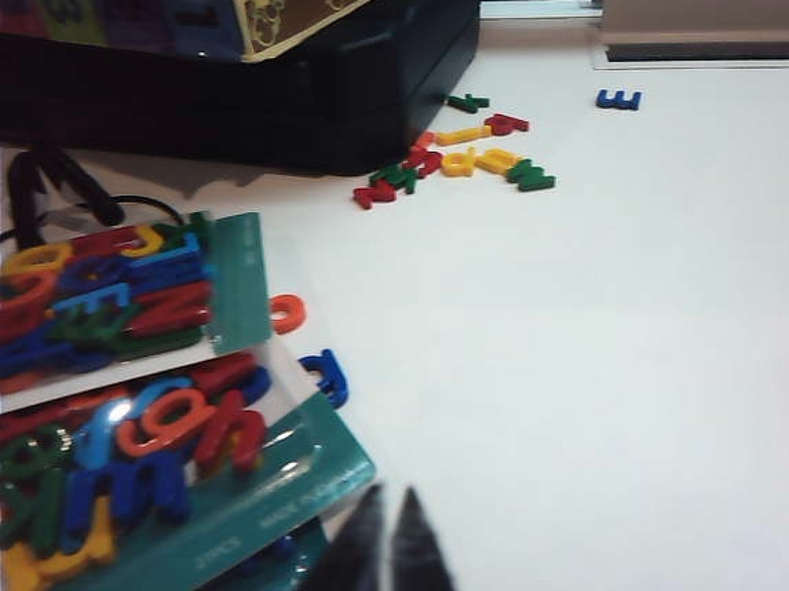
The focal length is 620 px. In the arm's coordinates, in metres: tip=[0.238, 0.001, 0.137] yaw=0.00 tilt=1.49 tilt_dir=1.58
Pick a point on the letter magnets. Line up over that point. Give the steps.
Letter magnets: pixel (463, 159)
Where the gripper would land: below the picture
Gap right in the picture ≈ 0.006 m
Gap up in the picture ≈ 0.342 m
Picture right, in the arm's axes = (cos(yaw), sin(yaw)) = (cos(0.00), sin(0.00)) = (1.000, 0.000)
Picture up, in the arm's axes = (-sin(yaw), cos(yaw)) = (0.000, 1.000)
Move = gap right × picture right + gap up × picture up = 0.006 × (1.000, 0.000) + 0.342 × (0.000, 1.000) = (0.006, 0.342) m
Target = tip + move = (0.238, 0.001) + (0.006, 0.342) = (0.244, 0.343) m
Length of the move = √(0.006² + 0.342²) = 0.342 m
Lined up before moving (within 0.02 m)? 0.342 ≥ 0.02, so no
